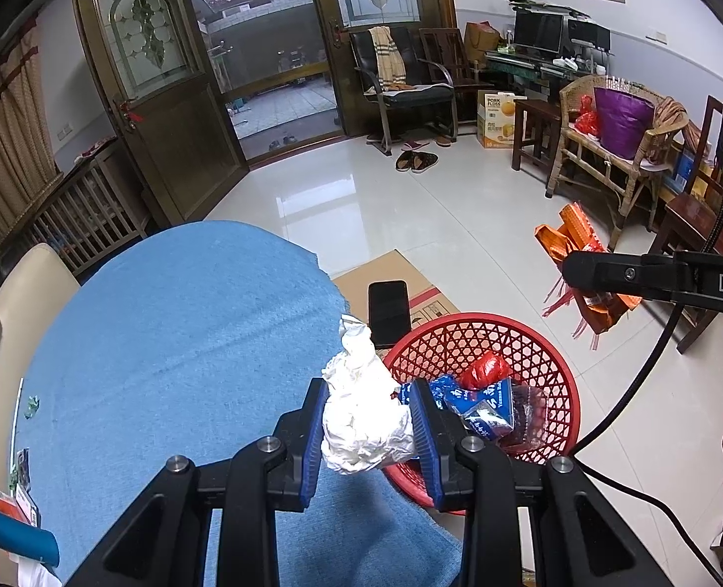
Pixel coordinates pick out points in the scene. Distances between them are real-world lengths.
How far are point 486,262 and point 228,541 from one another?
1.304 metres

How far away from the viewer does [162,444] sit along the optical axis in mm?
266

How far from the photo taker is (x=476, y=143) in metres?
2.059

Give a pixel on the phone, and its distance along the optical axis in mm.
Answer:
(390, 312), 564 mm

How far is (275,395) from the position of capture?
0.293m

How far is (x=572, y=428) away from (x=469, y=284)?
3.066ft

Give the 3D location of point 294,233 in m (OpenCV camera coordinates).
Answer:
(-0.359, -0.326, 1.593)

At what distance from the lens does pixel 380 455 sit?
97 millimetres

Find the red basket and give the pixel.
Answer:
(560, 391)

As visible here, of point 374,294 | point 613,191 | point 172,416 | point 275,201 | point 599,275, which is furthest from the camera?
point 275,201

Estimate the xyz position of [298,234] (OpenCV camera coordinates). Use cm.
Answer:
(-33.4, -31.7, 157.9)

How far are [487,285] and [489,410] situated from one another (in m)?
0.885

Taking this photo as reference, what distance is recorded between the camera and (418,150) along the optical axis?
6.725 feet

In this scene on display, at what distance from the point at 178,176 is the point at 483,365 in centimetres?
210.6

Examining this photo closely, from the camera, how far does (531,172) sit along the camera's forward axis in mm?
1675

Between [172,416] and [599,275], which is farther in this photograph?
[172,416]

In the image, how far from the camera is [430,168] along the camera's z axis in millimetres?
1830

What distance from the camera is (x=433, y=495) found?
69mm

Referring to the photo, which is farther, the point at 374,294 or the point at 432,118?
the point at 432,118
